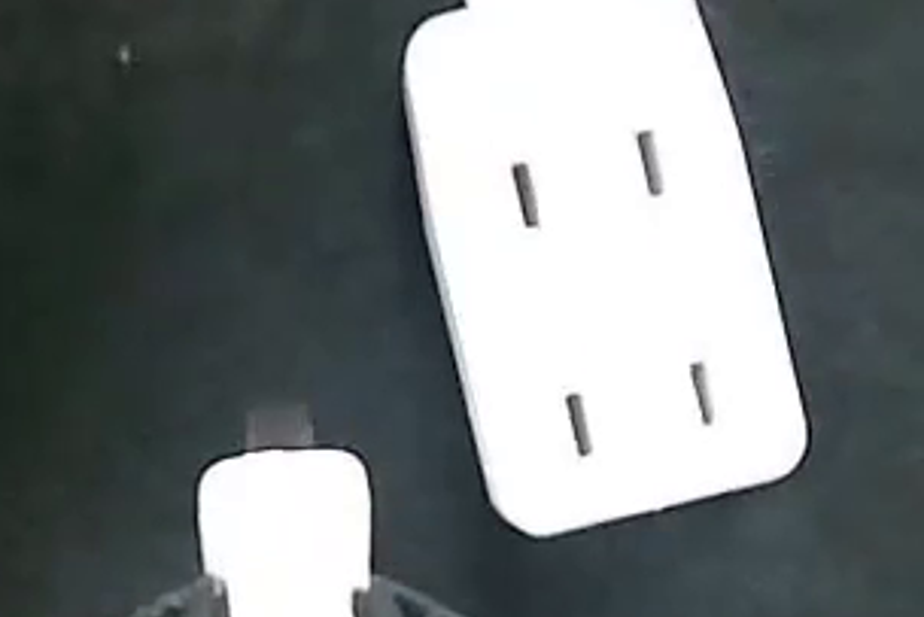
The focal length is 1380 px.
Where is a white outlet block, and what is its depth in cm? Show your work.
Position in the image: (606, 253)
Endpoints: (434, 255), (747, 181)
Size in pixels = sqrt((747 - 434)^2 + (255 - 181)^2) = 322 px
Actual size: about 3.0 cm
Distance = focal length * actual size / size in pixels = 1380 * 3.0 / 322 = 12.9 cm
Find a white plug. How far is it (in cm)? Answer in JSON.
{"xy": [287, 551], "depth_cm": 12.2}
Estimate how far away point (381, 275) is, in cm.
14.8
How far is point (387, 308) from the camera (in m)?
0.148
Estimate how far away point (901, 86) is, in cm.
14.7
